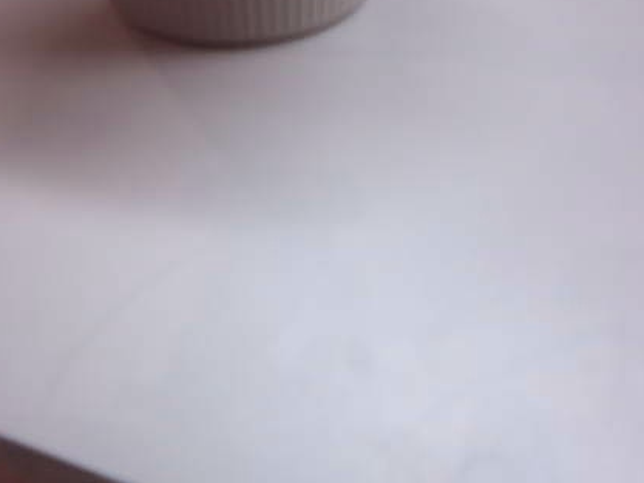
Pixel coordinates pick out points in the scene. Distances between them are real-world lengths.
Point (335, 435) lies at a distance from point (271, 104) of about 22 centimeters.
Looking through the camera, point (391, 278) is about 29 centimeters away.
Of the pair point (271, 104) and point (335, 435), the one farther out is point (271, 104).
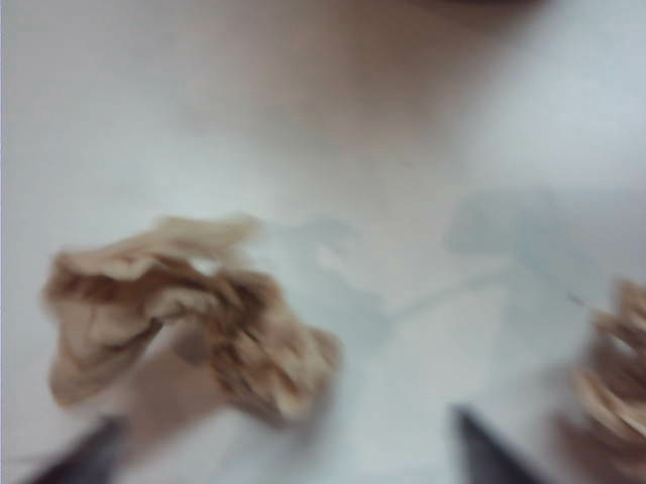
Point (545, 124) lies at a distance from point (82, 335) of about 19 centimeters.
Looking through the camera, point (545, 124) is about 20 centimeters away.
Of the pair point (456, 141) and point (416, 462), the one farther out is point (456, 141).
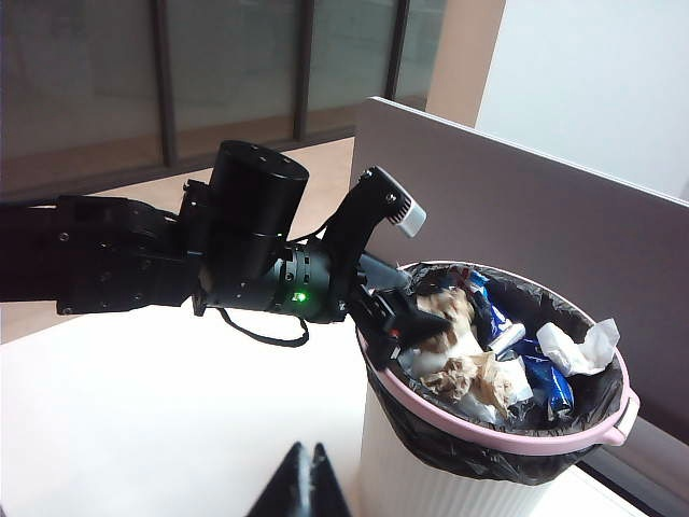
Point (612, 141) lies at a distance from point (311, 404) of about 186 centimeters.
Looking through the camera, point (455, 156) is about 79 centimeters away.
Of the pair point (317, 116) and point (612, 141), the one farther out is point (317, 116).
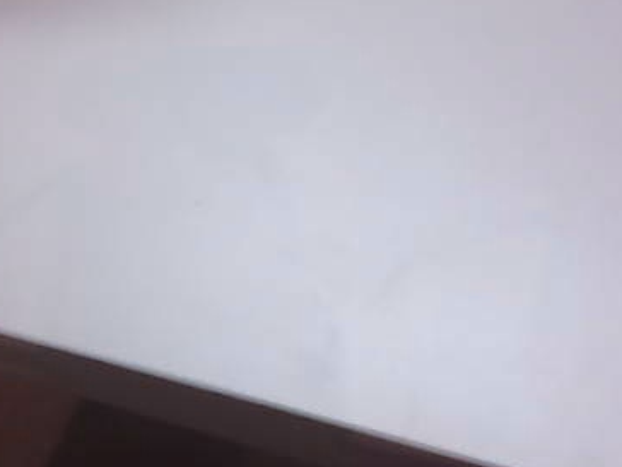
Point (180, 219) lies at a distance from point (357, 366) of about 7 centimeters.
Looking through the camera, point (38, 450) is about 99 centimeters away.
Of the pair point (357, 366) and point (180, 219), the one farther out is point (180, 219).
